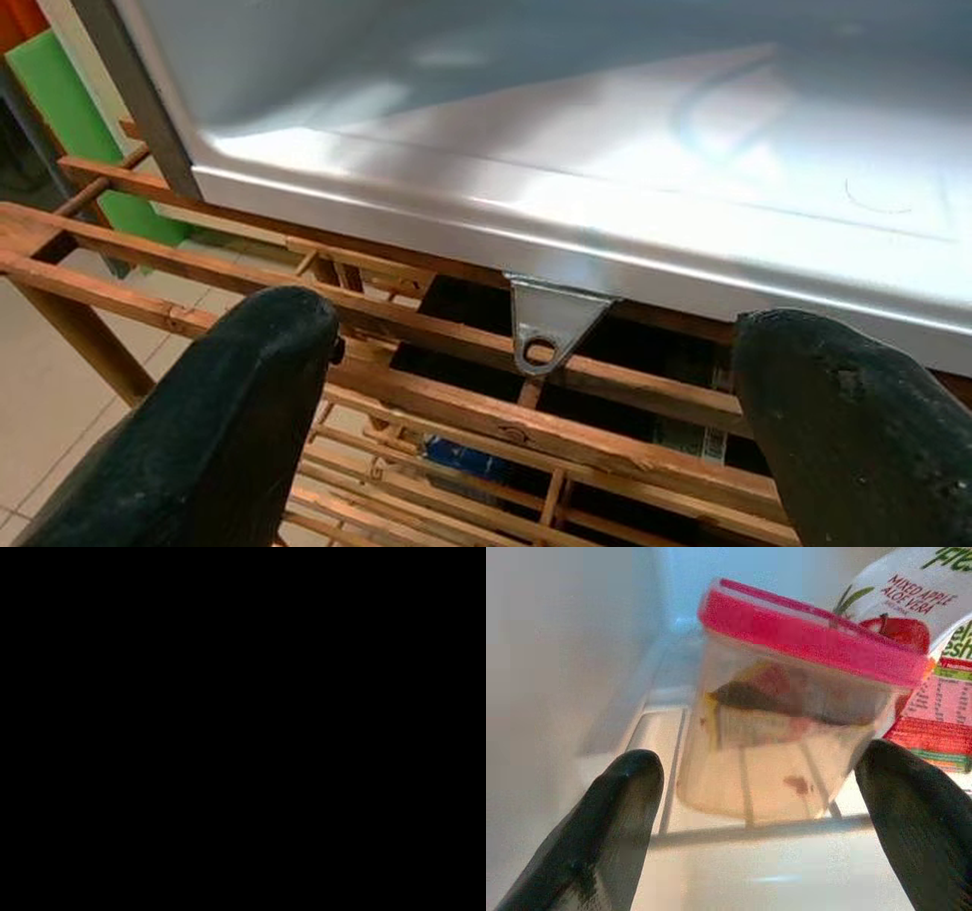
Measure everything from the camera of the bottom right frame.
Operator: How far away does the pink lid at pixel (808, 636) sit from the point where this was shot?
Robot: 0.077m.
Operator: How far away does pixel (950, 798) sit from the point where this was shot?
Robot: 0.065m.
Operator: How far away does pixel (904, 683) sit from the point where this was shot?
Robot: 0.081m.
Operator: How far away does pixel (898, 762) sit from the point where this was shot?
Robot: 0.079m.
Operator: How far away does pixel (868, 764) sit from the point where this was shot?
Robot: 0.092m.
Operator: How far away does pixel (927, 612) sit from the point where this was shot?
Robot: 0.092m.
